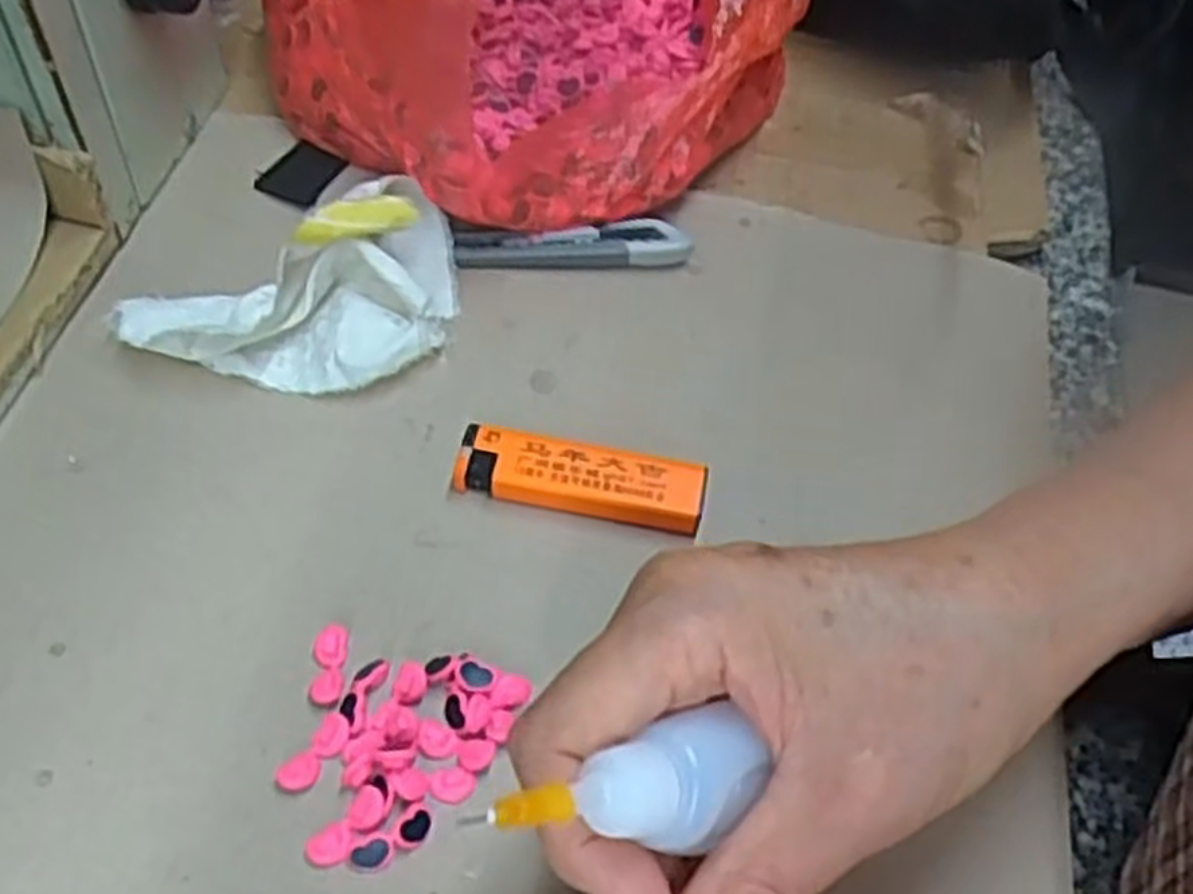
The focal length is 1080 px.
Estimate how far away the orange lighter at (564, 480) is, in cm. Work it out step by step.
Endpoints: (456, 456), (703, 504)
Physical size ≈ 8.2 cm
Size in pixels = √((703 − 456)² + (504 − 456)²) = 252 px
Distance from the camera = focal length × physical size / size in pixels = 1080 × 8.2 / 252 = 35.1 cm
